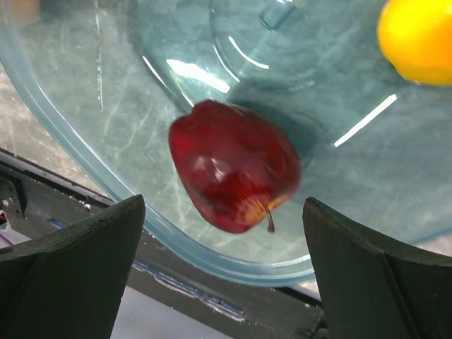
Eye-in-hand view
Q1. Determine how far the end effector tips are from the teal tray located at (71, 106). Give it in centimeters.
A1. 21.7 centimeters.

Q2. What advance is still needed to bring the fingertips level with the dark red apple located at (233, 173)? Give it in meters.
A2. 0.016 meters.

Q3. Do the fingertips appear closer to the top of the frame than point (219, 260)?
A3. Yes.

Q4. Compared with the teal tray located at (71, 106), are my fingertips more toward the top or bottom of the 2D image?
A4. Bottom.

